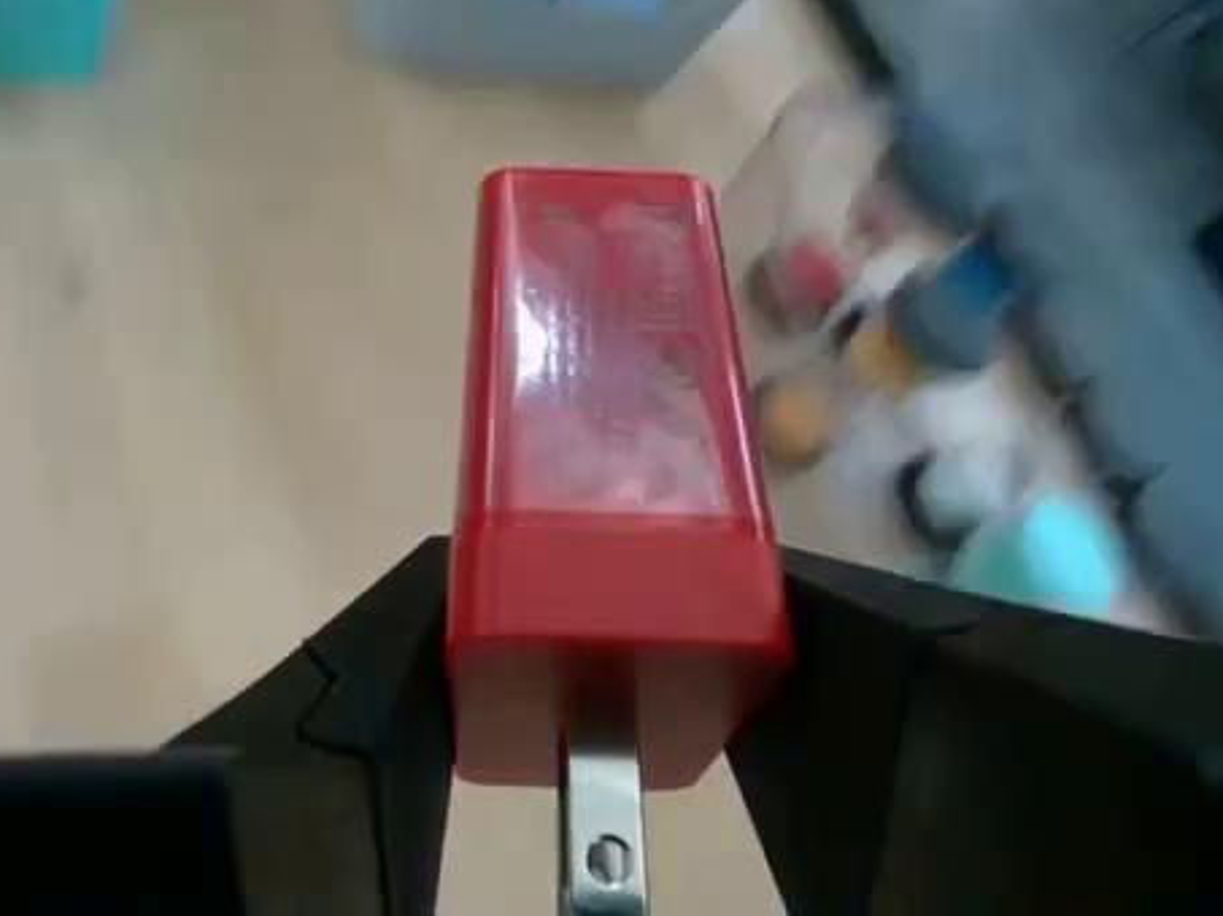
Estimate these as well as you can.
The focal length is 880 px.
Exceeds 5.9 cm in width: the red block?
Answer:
No
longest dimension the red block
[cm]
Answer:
5.4
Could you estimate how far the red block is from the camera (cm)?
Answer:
7.8
